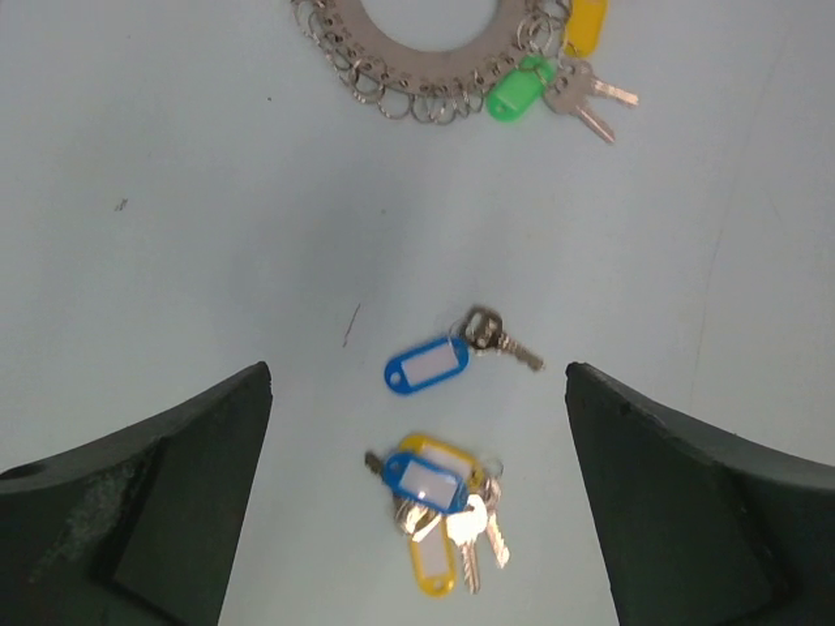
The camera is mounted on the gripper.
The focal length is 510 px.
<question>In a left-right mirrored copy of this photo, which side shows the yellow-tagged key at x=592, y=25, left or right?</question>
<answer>left</answer>
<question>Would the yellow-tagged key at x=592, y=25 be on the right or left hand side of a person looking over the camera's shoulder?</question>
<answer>right</answer>
